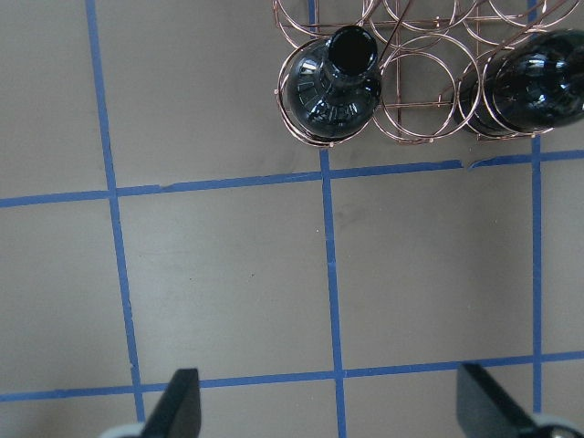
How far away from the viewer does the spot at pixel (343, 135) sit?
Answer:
approx. 31.9 cm
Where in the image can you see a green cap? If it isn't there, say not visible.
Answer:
not visible
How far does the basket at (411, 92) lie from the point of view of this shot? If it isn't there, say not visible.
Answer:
approx. 46.5 cm
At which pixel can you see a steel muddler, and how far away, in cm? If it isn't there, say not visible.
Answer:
not visible
